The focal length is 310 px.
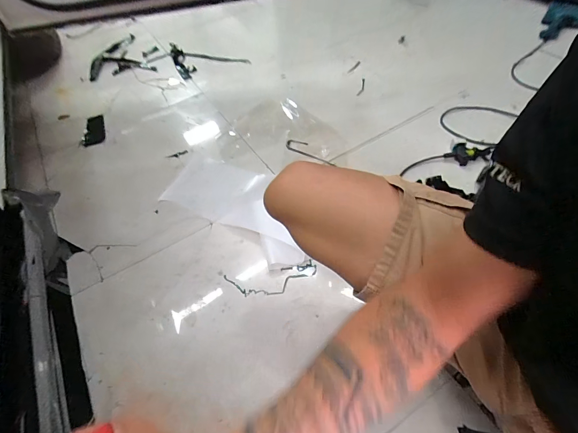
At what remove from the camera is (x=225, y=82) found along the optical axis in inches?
53.10

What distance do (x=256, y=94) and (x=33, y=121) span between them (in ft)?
2.734

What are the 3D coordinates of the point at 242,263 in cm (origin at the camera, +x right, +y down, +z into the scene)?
(-11.3, 11.4, 76.7)

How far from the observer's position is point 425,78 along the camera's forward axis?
1445 millimetres

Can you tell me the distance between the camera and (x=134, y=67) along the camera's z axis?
55.61 inches

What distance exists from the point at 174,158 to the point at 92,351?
23.48 inches

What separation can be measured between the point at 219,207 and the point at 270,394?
493mm

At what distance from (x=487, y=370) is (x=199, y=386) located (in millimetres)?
489

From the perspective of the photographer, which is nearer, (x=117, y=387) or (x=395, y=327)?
(x=395, y=327)

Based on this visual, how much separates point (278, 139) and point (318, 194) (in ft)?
2.161

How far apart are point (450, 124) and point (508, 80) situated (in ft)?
1.162

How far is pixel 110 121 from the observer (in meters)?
1.185

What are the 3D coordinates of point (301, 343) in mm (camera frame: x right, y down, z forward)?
(26, 259, 640)

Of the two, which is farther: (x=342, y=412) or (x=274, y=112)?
(x=274, y=112)

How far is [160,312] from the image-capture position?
0.706 metres

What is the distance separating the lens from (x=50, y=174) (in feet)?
3.340

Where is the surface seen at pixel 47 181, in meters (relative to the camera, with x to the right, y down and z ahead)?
(-0.779, -0.113, 1.014)

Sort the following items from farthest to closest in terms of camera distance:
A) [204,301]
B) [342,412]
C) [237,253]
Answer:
[237,253], [204,301], [342,412]

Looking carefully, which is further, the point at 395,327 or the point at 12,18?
the point at 12,18

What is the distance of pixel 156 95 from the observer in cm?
127.7

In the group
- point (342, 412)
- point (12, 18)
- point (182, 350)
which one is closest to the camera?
point (342, 412)

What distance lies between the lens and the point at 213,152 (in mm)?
1027

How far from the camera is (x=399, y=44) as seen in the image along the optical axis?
1.420 metres
